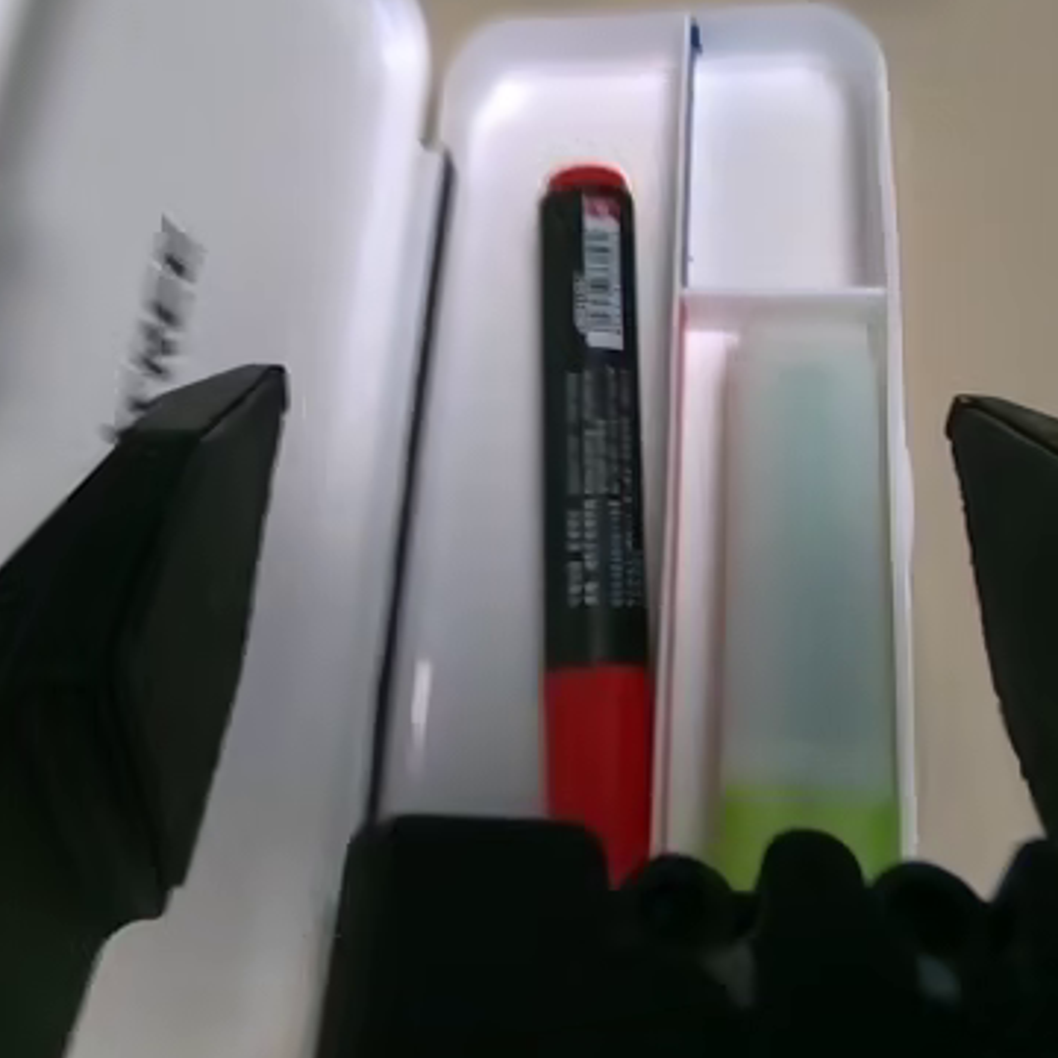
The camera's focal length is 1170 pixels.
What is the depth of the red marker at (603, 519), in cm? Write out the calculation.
Actual size ≈ 1.6 cm
Endpoints: (545, 520), (642, 519)
Apparent size = √((642 − 545)² + (520 − 519)²) = 97 px
Depth = focal length × actual size ÷ apparent size = 1170 × 1.6 ÷ 97 = 19.3 cm
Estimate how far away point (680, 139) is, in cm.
22.6
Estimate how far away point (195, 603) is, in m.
0.094
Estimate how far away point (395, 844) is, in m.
0.066
